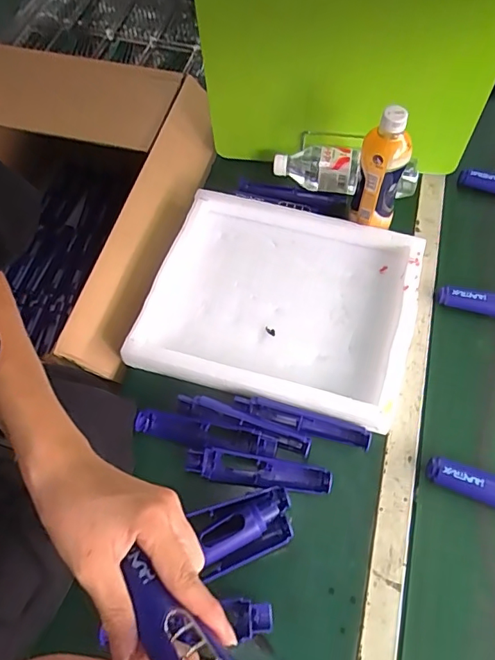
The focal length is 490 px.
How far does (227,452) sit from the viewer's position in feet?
1.938

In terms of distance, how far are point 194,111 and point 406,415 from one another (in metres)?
0.607

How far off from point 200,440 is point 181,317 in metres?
0.165

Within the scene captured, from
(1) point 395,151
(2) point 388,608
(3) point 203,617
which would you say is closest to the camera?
(3) point 203,617

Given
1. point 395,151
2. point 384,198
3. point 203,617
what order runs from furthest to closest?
1. point 384,198
2. point 395,151
3. point 203,617

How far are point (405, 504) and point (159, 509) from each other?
0.362m

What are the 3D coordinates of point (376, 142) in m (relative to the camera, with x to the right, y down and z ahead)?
(0.165, -0.239, 0.600)

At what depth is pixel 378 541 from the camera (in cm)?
56.1

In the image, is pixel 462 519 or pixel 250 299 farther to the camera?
pixel 250 299

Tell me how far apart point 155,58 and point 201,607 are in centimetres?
123.0

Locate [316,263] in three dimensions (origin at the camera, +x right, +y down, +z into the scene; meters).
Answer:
(0.102, -0.098, 0.706)

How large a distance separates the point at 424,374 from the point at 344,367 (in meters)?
0.116

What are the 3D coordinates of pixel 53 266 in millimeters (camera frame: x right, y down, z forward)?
(-403, -134, 1045)

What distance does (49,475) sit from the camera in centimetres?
33.3

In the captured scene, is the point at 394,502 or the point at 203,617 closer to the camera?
the point at 203,617

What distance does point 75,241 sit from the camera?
41.72 inches

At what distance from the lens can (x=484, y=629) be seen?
1.697 ft

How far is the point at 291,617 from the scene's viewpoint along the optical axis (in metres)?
0.536

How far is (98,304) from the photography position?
2.286 feet

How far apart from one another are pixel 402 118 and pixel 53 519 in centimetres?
52.6

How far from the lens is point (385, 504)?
57.8cm

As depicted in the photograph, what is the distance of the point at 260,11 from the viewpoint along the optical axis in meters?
0.569
